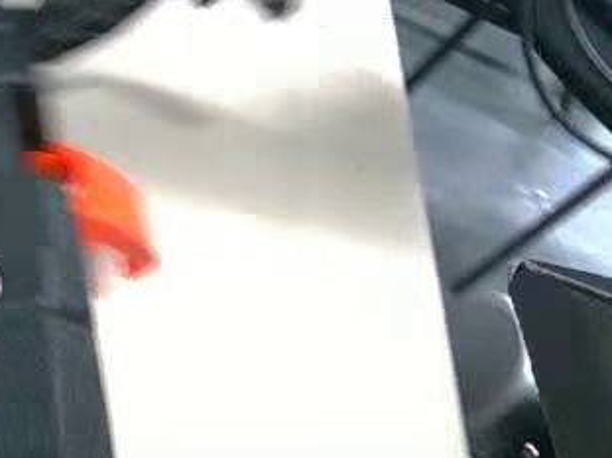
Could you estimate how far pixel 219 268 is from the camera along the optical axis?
251 millimetres

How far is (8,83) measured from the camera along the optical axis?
0.772 ft

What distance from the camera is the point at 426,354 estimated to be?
25.3 centimetres

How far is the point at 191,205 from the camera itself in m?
0.27

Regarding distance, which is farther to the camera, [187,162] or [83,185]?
[187,162]

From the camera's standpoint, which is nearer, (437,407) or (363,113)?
(437,407)

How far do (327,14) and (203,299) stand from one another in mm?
193

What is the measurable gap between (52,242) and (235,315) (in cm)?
6.5

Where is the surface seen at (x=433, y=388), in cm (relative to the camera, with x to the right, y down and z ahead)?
(3.8, 4.9, 24.4)

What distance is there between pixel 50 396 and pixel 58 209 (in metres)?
0.06

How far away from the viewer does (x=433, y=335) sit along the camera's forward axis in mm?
259

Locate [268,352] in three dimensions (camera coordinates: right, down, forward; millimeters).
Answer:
(-12, 37, 234)

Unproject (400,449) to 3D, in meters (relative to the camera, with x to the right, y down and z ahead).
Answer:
(0.026, 0.063, 0.225)

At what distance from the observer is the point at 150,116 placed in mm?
290

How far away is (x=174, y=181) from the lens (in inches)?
10.67

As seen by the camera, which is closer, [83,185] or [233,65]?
[83,185]

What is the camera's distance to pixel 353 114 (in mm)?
329

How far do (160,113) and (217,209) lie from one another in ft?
0.17

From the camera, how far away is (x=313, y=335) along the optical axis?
0.24 meters

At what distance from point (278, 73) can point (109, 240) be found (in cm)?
13.9

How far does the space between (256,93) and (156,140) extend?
5.6 centimetres
